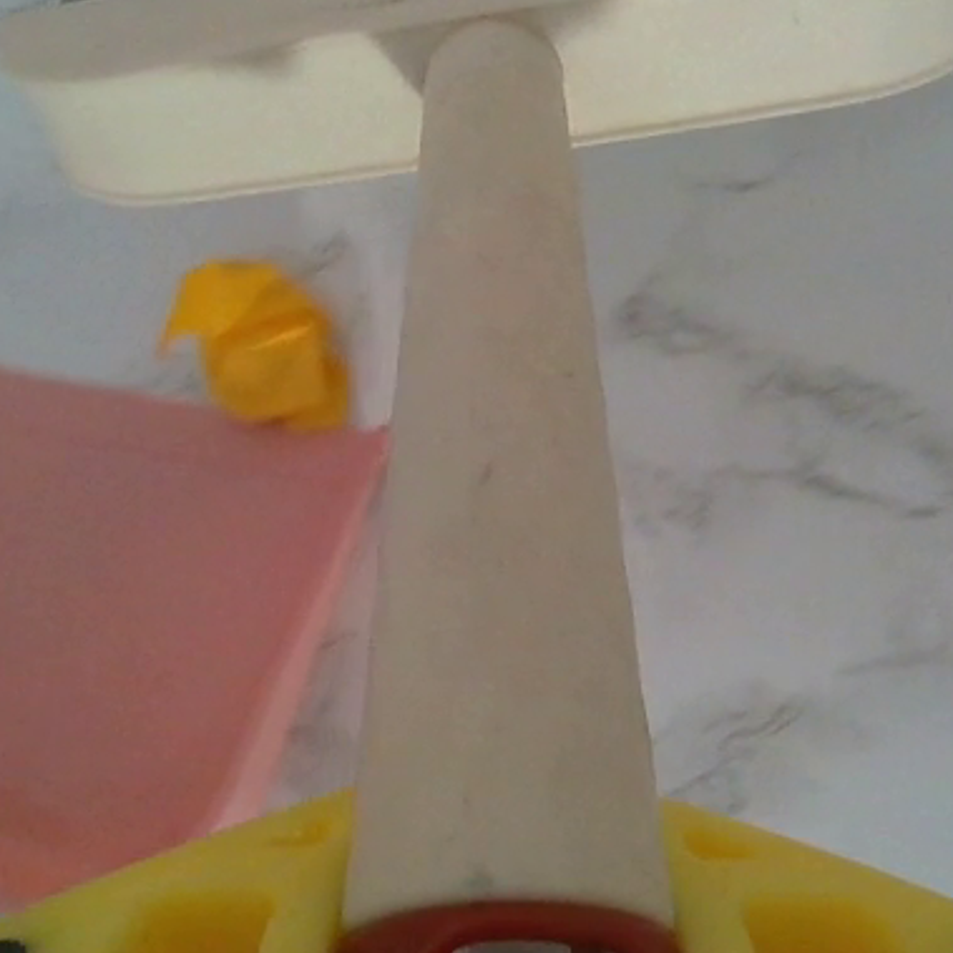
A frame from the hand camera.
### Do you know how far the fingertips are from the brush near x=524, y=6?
11.0 cm.

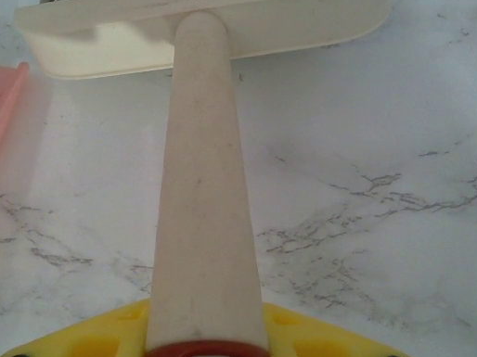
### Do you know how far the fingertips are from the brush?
3.5 cm.

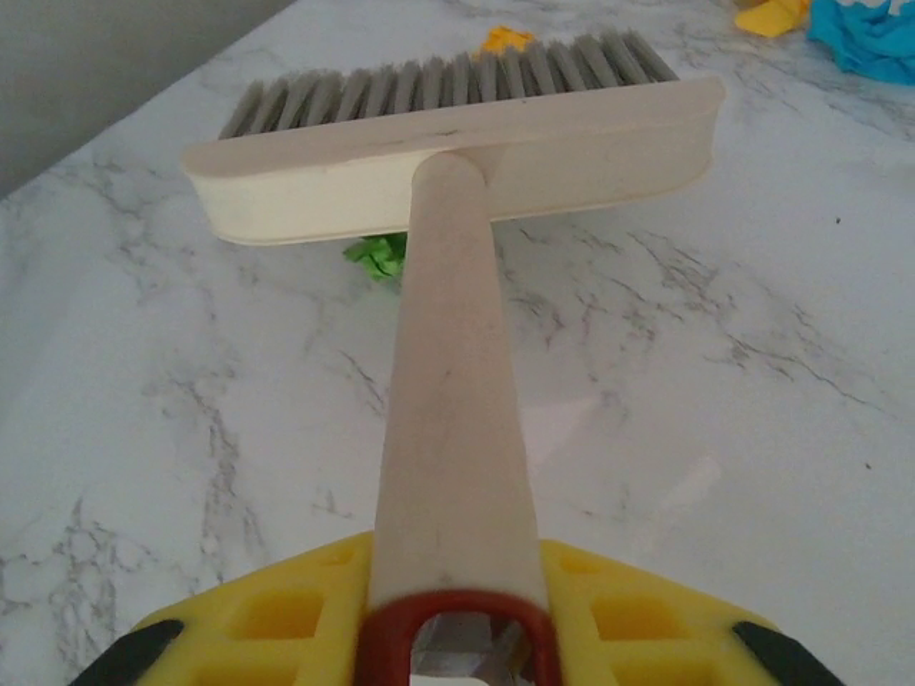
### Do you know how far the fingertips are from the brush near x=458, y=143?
10.6 cm.

